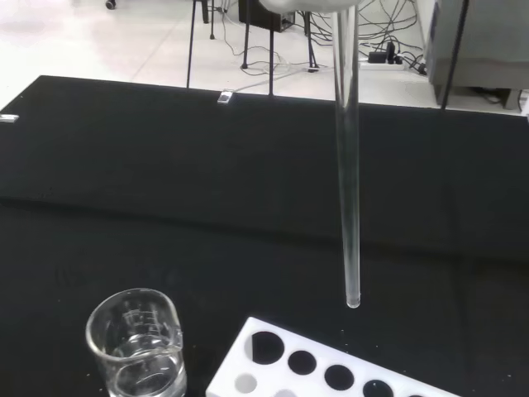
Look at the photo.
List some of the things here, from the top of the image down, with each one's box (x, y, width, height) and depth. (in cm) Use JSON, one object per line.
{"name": "white power strip", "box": [360, 61, 45, 10], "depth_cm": 261.0}
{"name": "glass beaker", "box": [86, 289, 101, 108], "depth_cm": 43.9}
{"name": "white power strip", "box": [206, 318, 250, 79], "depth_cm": 37.5}

